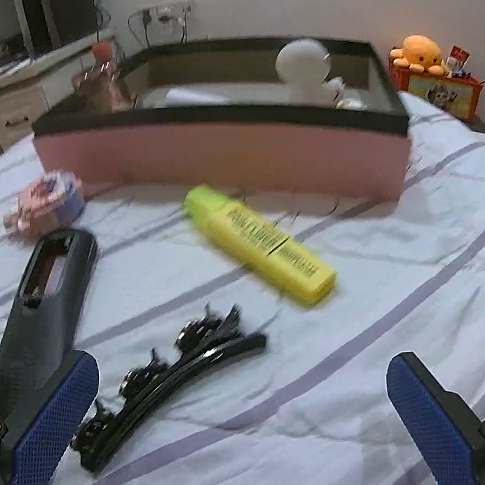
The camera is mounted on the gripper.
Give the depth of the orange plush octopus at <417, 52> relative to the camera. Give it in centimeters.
About 87.9 cm.
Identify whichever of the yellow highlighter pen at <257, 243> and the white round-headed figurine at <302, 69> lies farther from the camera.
The white round-headed figurine.
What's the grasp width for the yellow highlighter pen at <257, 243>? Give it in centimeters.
About 2.6 cm.
